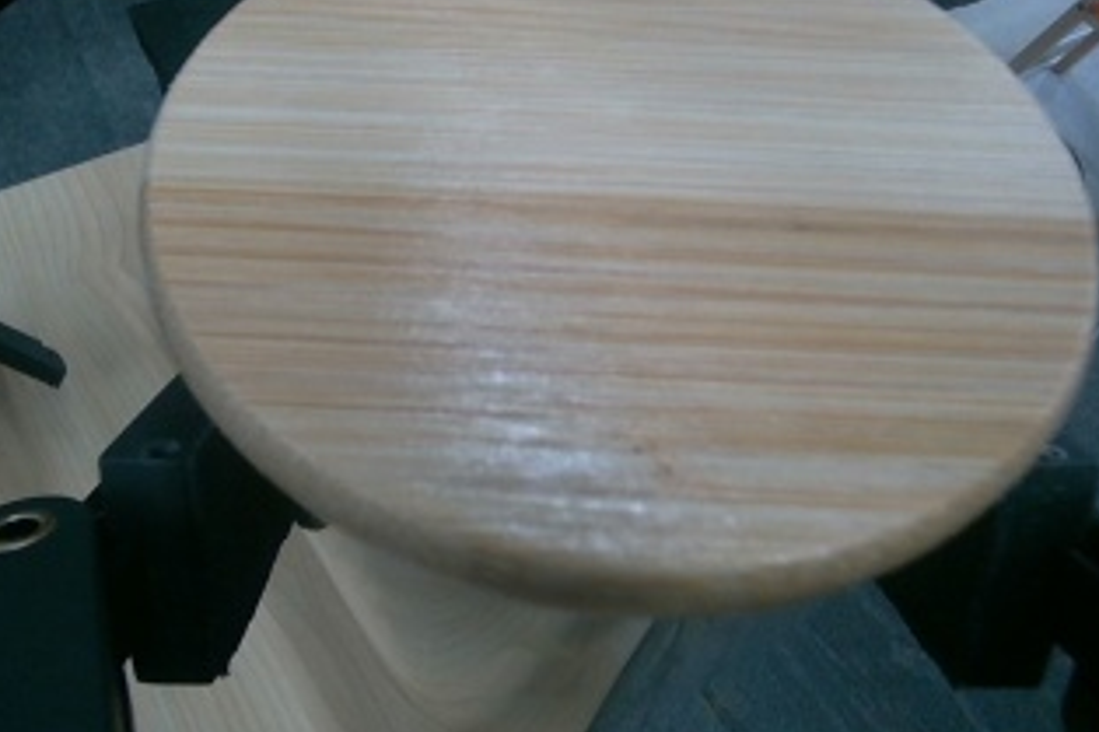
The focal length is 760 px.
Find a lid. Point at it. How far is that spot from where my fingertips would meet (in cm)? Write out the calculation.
Where the fingertips would meet: pixel (553, 359), depth: about 11.2 cm
Lid: pixel (617, 229), depth: about 6.2 cm
Ahead = object depth - fingertip depth = 6.2 - 11.2 = -5.0 cm
Right of the fingertips: about 0.1 cm
Down from the fingertips: about -1.4 cm
Total distance = sqrt(ahead^2 + right^2 + down^2) = sqrt((-5.0)^2 + 0.1^2 + (-1.4)^2) = 5.2 cm
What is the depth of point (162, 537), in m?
0.070
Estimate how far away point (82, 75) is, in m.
1.404
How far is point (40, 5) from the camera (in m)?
1.496
